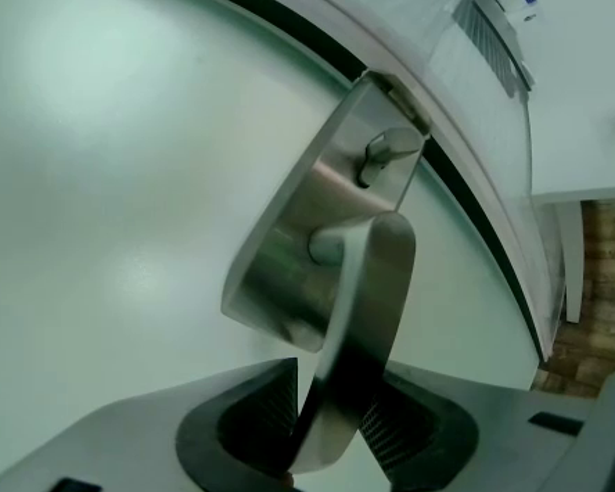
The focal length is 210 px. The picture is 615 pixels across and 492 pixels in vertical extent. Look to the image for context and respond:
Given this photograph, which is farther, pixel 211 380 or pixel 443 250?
pixel 443 250

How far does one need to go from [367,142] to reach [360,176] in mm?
25

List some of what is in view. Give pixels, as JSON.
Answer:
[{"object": "frosted glass door", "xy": [89, 185]}]

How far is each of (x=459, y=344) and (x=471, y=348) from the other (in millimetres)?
43

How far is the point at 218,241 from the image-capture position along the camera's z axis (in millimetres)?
114

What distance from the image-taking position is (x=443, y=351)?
0.191m

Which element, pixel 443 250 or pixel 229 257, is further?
pixel 443 250

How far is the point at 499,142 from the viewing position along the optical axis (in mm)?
199

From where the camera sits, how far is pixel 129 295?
0.098m

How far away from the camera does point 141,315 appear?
10.1cm

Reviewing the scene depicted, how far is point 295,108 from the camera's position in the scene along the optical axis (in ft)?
0.423

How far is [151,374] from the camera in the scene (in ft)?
0.332

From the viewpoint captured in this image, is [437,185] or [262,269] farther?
[437,185]

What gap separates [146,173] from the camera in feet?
0.327

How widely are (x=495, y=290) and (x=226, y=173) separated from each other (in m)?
0.346

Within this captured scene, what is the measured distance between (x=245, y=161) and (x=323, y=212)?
0.181ft

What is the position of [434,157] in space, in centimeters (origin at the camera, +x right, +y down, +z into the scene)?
(10.9, -7.9, 15.7)

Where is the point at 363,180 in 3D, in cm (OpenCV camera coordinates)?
(3.3, -4.0, 12.1)
